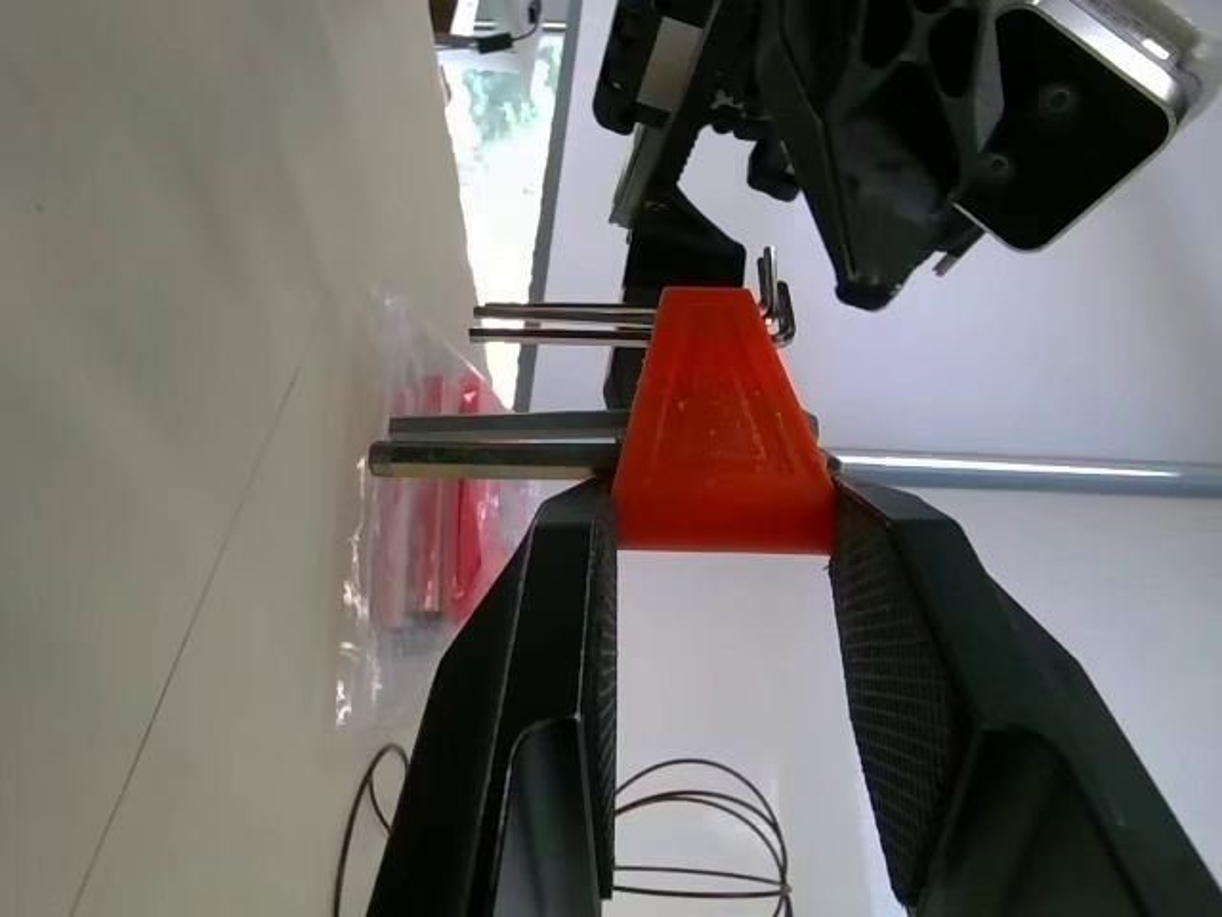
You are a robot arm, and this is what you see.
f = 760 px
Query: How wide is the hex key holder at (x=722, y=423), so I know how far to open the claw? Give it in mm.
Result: Around 24 mm across.
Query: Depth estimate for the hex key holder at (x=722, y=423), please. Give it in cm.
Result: The hex key holder at (x=722, y=423) sits about 10 cm away.
